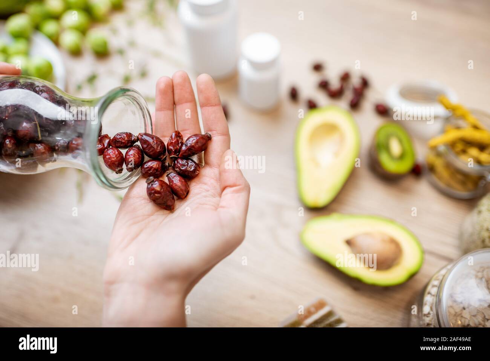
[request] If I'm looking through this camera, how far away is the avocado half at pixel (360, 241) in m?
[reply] 0.415 meters
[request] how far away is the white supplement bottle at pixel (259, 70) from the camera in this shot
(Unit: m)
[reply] 0.474 meters
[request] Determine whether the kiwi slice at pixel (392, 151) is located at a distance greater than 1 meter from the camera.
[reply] No
